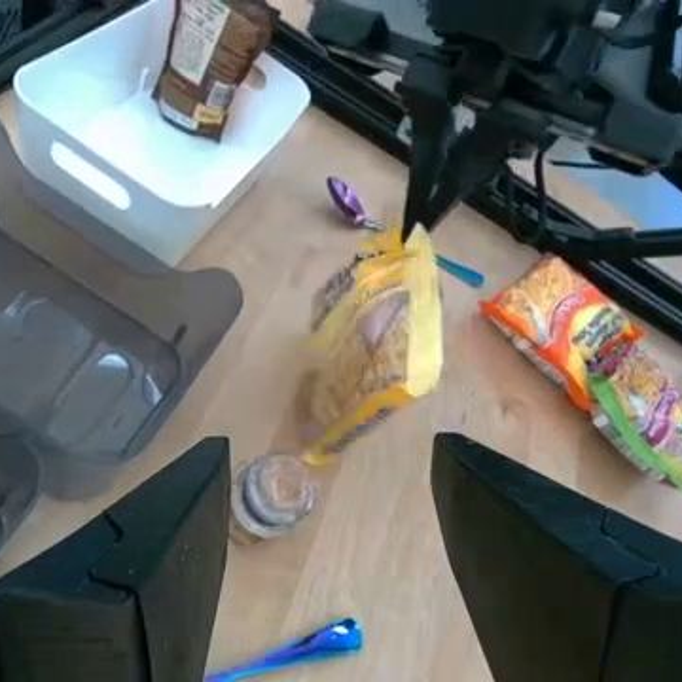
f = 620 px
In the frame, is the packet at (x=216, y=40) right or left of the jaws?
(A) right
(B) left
B
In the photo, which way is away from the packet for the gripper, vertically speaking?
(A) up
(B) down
B
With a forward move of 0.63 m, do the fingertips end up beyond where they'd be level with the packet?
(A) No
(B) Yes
B
